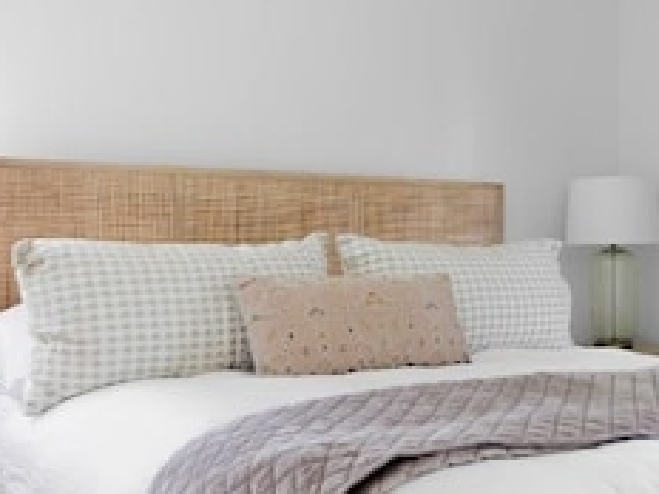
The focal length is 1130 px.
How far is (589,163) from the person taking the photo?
461cm

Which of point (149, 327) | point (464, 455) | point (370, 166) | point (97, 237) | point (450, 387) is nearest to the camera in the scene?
point (464, 455)

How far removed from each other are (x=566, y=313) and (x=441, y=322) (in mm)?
669

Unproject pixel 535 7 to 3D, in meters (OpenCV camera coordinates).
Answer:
(0.83, -0.97, 4.45)

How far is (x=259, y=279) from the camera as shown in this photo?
120 inches

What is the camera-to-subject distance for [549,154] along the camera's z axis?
4.49 m

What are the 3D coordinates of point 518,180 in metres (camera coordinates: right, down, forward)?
(0.75, -0.27, 4.42)

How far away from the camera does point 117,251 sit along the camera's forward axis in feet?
9.73

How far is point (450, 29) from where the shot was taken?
4.23m

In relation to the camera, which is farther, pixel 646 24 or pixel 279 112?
pixel 646 24

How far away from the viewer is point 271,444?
1.90 m

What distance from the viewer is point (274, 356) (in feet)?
9.42

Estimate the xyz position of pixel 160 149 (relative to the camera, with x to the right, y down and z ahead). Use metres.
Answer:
(-0.51, -0.30, 3.60)

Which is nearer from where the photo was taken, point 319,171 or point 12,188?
point 12,188

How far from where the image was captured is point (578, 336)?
180 inches

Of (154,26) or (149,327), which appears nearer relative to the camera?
(149,327)

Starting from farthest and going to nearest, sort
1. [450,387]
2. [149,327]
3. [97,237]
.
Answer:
[97,237], [149,327], [450,387]

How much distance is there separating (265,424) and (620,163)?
3.02 meters

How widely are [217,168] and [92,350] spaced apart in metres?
1.05

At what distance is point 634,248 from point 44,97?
7.92ft

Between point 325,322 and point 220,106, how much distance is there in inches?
42.1

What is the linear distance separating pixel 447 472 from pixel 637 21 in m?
3.38

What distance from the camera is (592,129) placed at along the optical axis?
15.1ft
